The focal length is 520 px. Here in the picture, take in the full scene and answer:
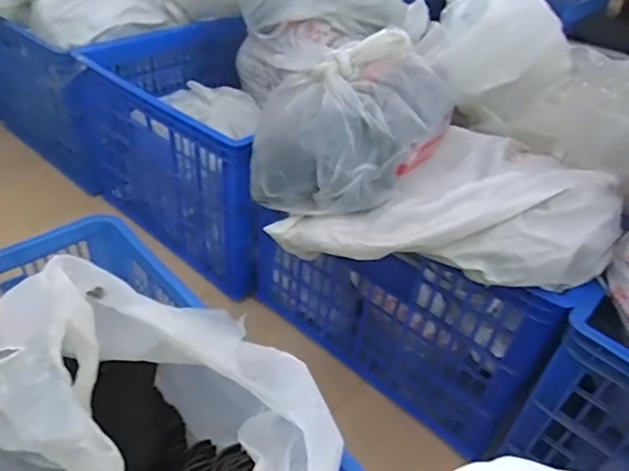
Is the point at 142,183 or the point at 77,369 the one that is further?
the point at 142,183

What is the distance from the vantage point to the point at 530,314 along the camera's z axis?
2.957 ft

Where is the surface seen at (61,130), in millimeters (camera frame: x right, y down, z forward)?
(-873, -363, 1740)

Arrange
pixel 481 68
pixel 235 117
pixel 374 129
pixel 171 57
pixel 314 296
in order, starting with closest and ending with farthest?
1. pixel 374 129
2. pixel 481 68
3. pixel 314 296
4. pixel 235 117
5. pixel 171 57

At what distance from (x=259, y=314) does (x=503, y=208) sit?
816 mm

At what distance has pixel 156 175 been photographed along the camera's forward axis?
4.923ft

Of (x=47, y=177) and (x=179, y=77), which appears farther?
(x=47, y=177)

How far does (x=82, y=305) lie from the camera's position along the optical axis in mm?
589

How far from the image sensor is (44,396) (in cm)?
50.5

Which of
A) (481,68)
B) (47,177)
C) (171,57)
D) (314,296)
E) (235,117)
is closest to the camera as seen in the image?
(481,68)

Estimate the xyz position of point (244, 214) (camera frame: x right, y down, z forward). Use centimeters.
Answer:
(-17.8, -5.2, 129.0)

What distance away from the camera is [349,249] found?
2.895ft

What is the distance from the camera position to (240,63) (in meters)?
1.73

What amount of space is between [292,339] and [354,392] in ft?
0.71

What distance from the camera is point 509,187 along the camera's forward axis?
0.85 m

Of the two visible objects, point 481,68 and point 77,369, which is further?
point 481,68

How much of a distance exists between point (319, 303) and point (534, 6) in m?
0.82

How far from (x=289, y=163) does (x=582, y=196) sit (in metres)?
0.48

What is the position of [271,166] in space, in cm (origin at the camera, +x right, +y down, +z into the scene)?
(-7.9, -12.5, 93.5)

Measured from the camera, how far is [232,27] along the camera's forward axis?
1.71m

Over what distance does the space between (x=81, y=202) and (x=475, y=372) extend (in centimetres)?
205.8

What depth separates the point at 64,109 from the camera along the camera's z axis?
1664 millimetres

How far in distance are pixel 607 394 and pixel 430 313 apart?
341 millimetres
